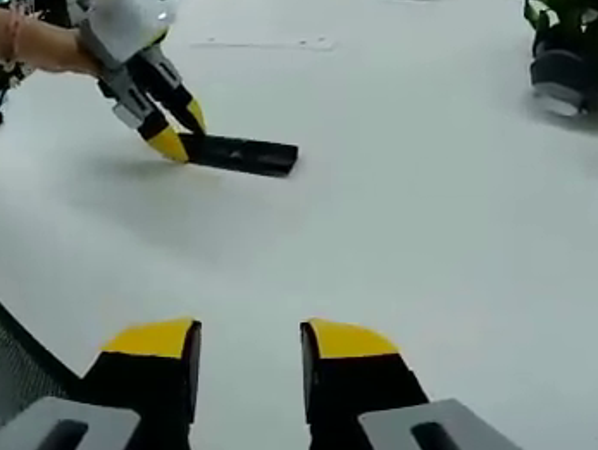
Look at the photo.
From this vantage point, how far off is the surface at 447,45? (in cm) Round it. 53 centimeters
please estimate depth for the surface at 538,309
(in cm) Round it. 23 centimeters
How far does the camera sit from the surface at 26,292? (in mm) 269 millimeters
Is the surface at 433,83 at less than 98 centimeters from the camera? yes
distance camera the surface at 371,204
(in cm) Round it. 32 centimeters
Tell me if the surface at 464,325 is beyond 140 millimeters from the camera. yes
